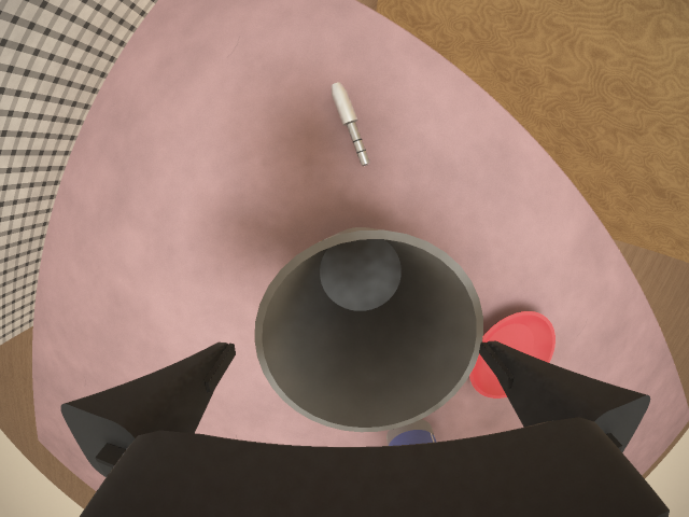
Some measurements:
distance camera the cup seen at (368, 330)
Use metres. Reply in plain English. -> From the lens, the cup seen at (368, 330) is about 0.192 meters away.
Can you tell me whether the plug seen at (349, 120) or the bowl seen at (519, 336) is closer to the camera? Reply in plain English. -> When the plug seen at (349, 120) and the bowl seen at (519, 336) are compared by distance to the camera, the closer is the plug.
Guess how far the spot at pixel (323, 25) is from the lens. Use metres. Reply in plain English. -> In this image, the depth of the spot at pixel (323, 25) is roughly 0.172 meters.
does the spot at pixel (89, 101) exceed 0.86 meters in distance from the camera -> no
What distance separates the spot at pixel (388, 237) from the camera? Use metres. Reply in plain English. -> The spot at pixel (388, 237) appears at a camera distance of 0.101 meters.
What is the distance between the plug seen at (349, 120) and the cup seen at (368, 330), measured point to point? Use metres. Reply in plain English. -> Going straight from the plug seen at (349, 120) to the cup seen at (368, 330) covers 0.133 meters.
